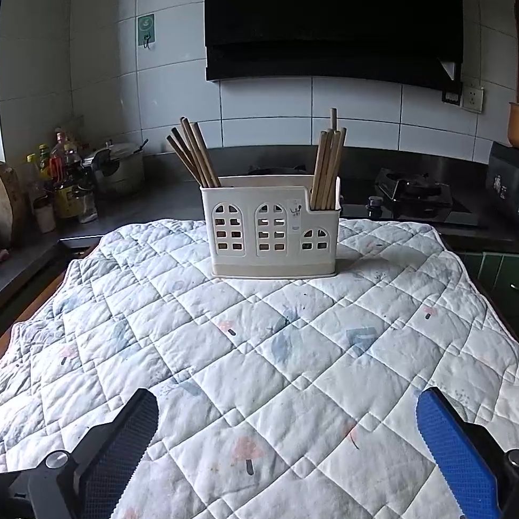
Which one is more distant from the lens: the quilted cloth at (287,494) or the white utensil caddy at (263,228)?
the white utensil caddy
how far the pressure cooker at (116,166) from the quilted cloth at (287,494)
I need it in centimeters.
109.0 centimeters
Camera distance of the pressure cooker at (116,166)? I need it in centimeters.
92.9 centimeters
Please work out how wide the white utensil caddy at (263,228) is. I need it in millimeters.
189 millimeters
